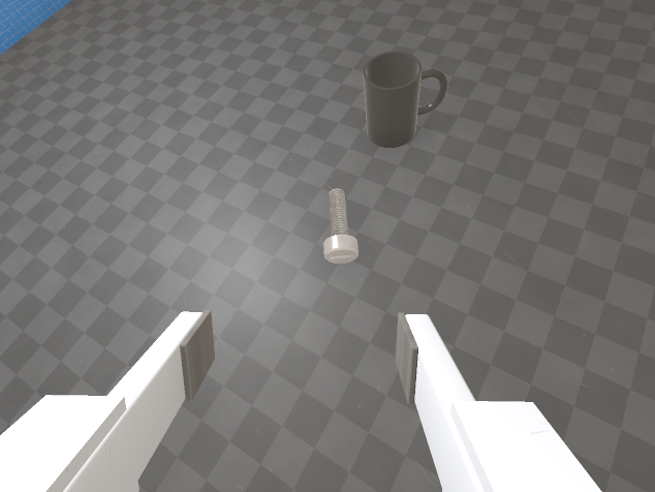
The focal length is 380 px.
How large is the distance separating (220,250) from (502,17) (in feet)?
1.861

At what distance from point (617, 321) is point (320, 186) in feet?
1.138

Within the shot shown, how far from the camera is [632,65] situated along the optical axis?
51.2 cm

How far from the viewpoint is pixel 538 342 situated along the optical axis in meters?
0.362

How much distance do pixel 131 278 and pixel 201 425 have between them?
0.660 ft

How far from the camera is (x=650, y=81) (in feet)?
1.623

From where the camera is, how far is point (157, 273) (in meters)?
0.458

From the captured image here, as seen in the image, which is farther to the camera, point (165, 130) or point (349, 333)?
point (165, 130)

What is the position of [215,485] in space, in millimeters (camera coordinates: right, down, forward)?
(-102, 218, 342)

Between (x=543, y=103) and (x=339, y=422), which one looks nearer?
(x=339, y=422)

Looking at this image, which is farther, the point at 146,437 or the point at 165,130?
the point at 165,130

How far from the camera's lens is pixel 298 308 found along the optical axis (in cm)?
41.2

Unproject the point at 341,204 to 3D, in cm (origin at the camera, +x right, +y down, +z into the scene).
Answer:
(1.6, -4.9, 43.9)

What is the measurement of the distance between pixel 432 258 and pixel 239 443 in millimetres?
272

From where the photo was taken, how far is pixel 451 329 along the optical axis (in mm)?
379

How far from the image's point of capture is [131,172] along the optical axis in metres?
0.546

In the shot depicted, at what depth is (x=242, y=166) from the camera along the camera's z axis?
52.2 cm

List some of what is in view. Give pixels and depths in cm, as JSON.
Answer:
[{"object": "bolt", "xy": [339, 242], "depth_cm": 40.0}, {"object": "mug", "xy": [397, 102], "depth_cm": 43.6}]
